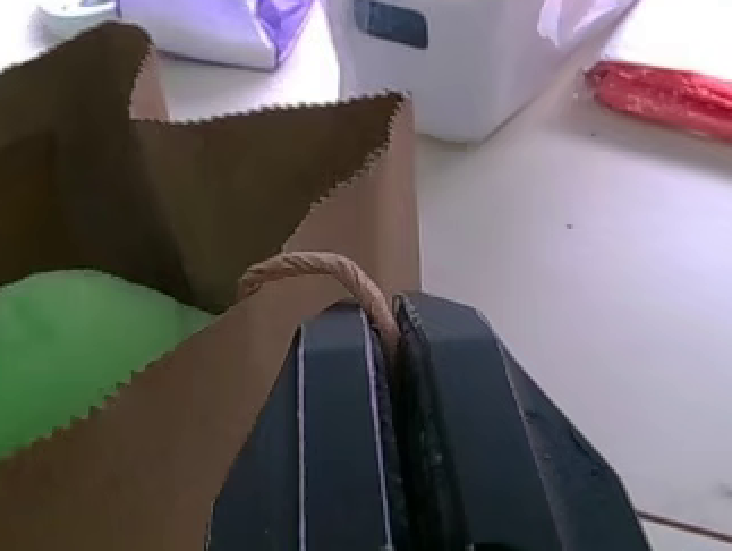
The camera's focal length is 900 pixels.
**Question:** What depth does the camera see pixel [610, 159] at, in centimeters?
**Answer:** 40.8 centimeters

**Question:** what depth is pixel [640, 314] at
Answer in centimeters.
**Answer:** 34.1 centimeters

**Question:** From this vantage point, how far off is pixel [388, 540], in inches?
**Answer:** 2.5 inches

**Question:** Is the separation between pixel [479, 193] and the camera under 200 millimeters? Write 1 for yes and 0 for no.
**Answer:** 0

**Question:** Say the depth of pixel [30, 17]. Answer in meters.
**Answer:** 0.557 meters

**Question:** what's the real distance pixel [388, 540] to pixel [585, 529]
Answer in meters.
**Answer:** 0.014 meters

